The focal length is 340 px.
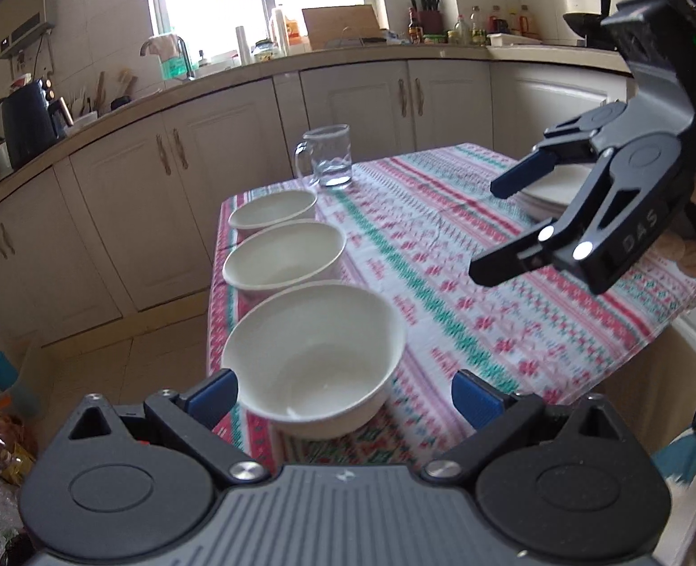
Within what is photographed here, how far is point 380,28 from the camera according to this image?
1.25 m

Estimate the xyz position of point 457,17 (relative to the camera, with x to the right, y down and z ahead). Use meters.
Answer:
(0.502, -1.221, 1.108)

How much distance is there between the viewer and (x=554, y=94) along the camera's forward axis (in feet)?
2.68

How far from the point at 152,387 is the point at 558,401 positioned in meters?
1.18

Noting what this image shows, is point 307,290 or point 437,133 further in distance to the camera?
point 437,133

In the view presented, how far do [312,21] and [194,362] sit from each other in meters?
1.52

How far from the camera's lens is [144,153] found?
888mm

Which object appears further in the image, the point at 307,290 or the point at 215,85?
the point at 215,85

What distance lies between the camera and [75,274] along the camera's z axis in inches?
38.73

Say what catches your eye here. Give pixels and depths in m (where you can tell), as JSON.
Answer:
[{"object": "glass mug", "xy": [329, 155]}, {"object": "patterned tablecloth", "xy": [439, 261], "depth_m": 0.334}]

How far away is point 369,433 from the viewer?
0.625ft

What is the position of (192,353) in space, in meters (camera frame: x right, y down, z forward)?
(-0.563, 0.251, 1.096)

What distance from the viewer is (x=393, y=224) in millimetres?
414

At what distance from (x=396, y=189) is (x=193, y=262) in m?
0.91

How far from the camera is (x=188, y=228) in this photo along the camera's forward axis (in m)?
1.08

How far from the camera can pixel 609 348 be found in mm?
198

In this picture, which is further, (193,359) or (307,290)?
(193,359)

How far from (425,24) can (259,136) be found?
1046 mm
